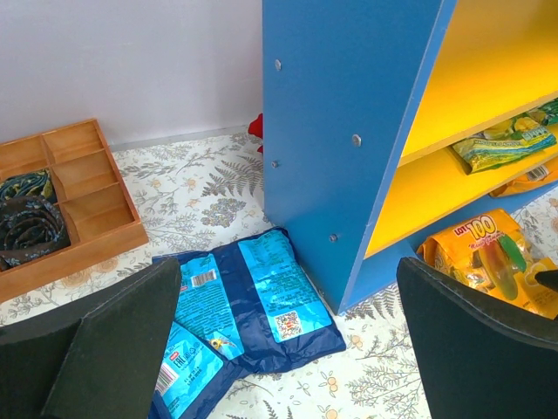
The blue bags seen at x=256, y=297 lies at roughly 17.9 inches from the camera.
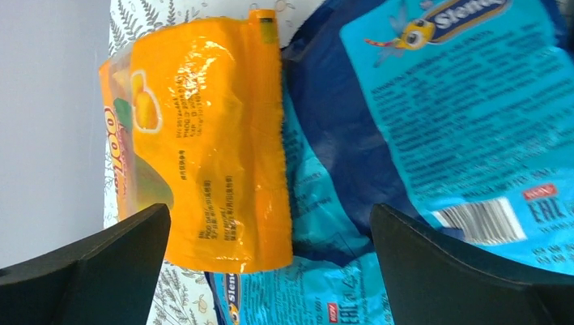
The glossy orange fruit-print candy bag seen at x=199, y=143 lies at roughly 6.6 inches from the camera.
